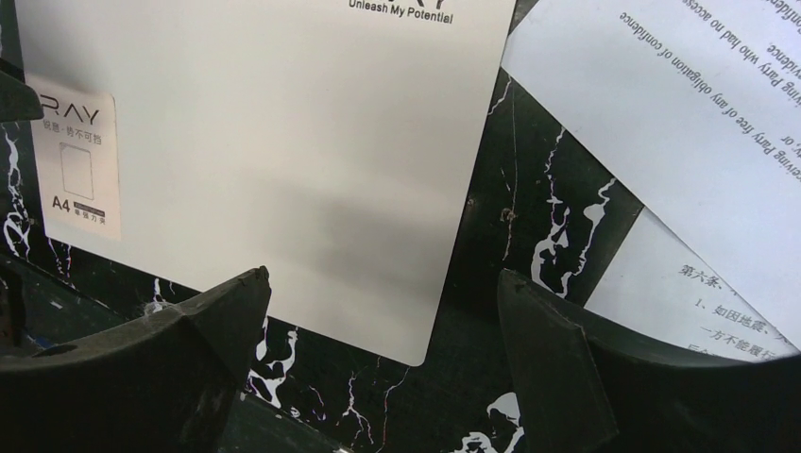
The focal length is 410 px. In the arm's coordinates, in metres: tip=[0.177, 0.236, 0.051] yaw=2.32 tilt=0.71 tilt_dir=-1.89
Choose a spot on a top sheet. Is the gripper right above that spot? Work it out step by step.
Top sheet: pixel (666, 77)
Going straight down, the gripper lands at: (413, 251)
Error right in the picture ≈ 0.087 m
Error up in the picture ≈ 0.069 m
Picture right, in the arm's axes = (cos(yaw), sin(yaw)) = (cos(2.32), sin(2.32)) = (-0.681, 0.732)
Picture up, in the arm's axes = (-sin(yaw), cos(yaw)) = (-0.732, -0.681)
Move = error right * picture right + error up * picture up = 0.087 * (-0.681, 0.732) + 0.069 * (-0.732, -0.681) = (-0.110, 0.017) m
Goal = tip + move = (0.177, 0.236) + (-0.110, 0.017) = (0.067, 0.253) m
Distance to move = sqrt((-0.110)^2 + 0.017^2) = 0.111 m
Lined up (within 0.02 m)? 0.111 >= 0.02, so no
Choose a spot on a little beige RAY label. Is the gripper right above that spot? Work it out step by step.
Little beige RAY label: pixel (74, 134)
Going straight down, the gripper lands at: (413, 251)
Error right in the picture ≈ -0.180 m
Error up in the picture ≈ 0.049 m
Picture right, in the arm's axes = (cos(yaw), sin(yaw)) = (cos(2.32), sin(2.32)) = (-0.681, 0.732)
Picture up, in the arm's axes = (-sin(yaw), cos(yaw)) = (-0.732, -0.681)
Move = error right * picture right + error up * picture up = -0.180 * (-0.681, 0.732) + 0.049 * (-0.732, -0.681) = (0.087, -0.165) m
Goal = tip + move = (0.177, 0.236) + (0.087, -0.165) = (0.264, 0.071) m
Distance to move = sqrt(0.087^2 + (-0.165)^2) = 0.187 m
Lined up (within 0.02 m)? 0.187 >= 0.02, so no
